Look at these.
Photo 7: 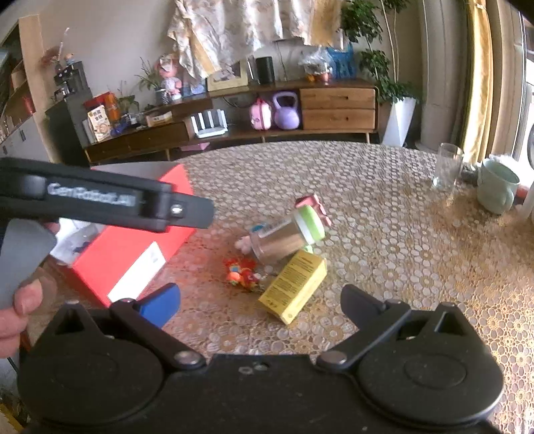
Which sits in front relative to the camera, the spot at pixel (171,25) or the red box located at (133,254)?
the red box located at (133,254)

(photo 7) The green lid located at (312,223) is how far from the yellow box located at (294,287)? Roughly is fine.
3 in

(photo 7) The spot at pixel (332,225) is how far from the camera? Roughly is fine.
14 in

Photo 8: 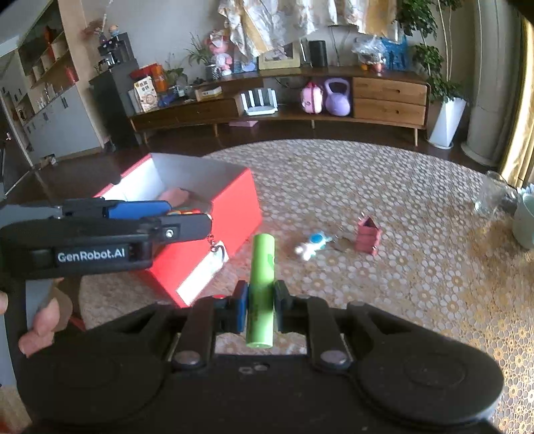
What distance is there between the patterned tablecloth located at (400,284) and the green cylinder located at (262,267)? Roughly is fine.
10 in

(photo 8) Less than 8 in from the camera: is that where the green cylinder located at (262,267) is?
yep

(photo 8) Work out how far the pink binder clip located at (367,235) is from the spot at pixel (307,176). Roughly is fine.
9 in

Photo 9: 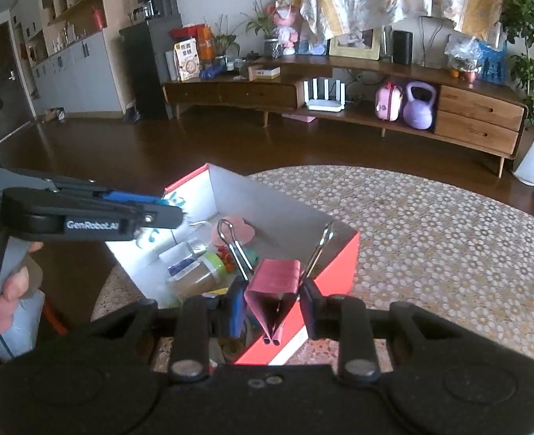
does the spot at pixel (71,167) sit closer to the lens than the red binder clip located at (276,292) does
nope

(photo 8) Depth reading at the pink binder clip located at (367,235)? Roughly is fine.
13 in

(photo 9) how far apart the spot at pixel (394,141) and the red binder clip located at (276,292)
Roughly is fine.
73 in

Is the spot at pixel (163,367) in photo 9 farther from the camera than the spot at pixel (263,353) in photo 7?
yep

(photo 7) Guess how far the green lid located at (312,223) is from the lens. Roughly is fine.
10 in

